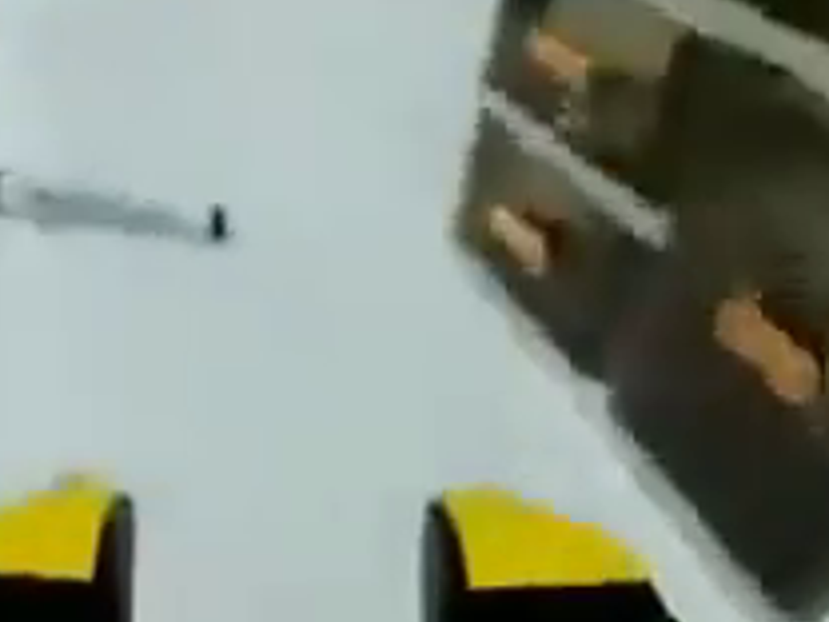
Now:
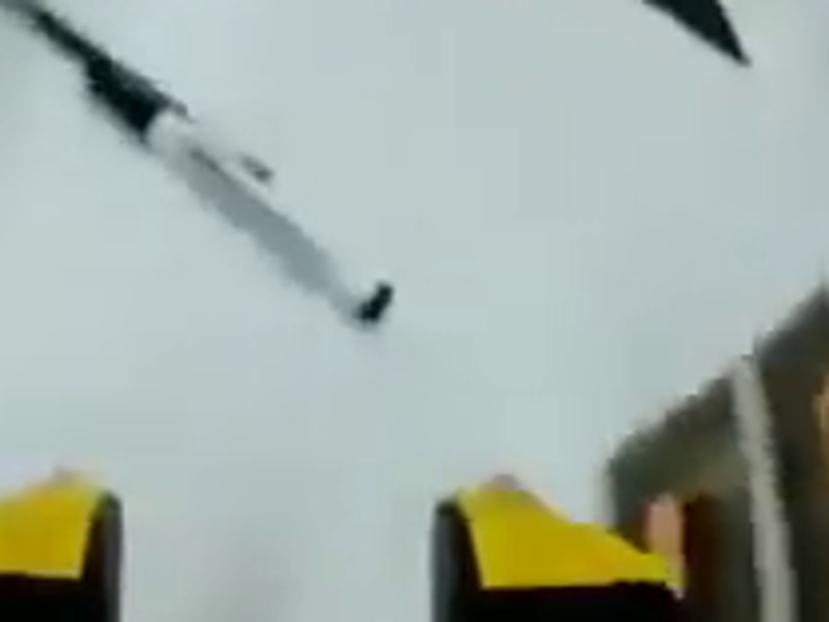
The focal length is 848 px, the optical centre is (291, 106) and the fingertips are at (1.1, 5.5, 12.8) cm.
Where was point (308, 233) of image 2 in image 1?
[142, 202]
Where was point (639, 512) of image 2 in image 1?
[490, 237]
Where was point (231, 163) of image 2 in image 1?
[61, 187]
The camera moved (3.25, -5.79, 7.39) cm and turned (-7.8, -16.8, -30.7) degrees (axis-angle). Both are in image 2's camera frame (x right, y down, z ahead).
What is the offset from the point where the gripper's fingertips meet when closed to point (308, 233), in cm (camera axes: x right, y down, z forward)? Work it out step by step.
Match in image 1: (142, 202)
Lens distortion: small
With the camera's turn undone = (142, 202) rotated by (7.8, 16.8, 30.7) degrees = (384, 67)
Shift in y = 67 - 233 = -166 px
Pixels from centre = 67 - 106 = -39 px
Depth = (focal length · move down - pixels from centre · move ahead) / shift = (848 · (-5.79) - (-39) · 7.39) / (-166) = (-4909.92 - (-288.21)) / (-166) = -4621.71 / (-166) = 27.8 cm
Right of the camera = (x - centre x) · depth / focal length = (308 - 291) · 27.8 / 848 = 0.6 cm
Down from the camera = (y - centre y) · depth / focal length = (233 - 106) · 27.8 / 848 = 4.2 cm
Offset = (right, down, depth) - fingertips = (0.6, 4.2, 27.8) - (1.1, 5.5, 12.8) = (-0.5, -1.3, 15.0) cm
Would closing now pinch that exact spot? no
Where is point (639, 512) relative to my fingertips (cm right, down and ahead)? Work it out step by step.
Match in image 1: (490, 237)
Lens distortion: too large to triangulate
Estimated depth ≈ 22.7 cm
Right of the camera ≈ 10.9 cm
Down from the camera ≈ 12.7 cm
Offset = (right, down, depth) - fingertips = (10.9, 12.7, 22.7) - (1.1, 5.5, 12.8) = (9.8, 7.2, 9.9) cm
Would closing now pinch that exact spot? no
